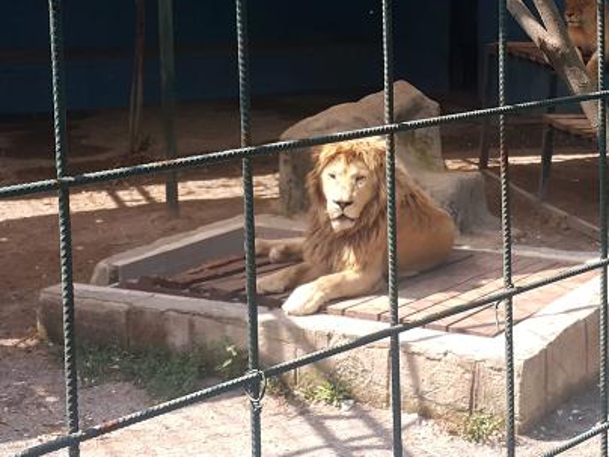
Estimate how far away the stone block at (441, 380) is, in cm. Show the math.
Edges: (401, 384), (474, 384)
Actual size ≈ 26.6 cm
Size in the image = 474 - 401 = 73 px
Focal length ≈ 1340 px
Distance from the camera = focal length · actual size / size in the image = 1340 · 26.6 / 73 = 488.3 cm
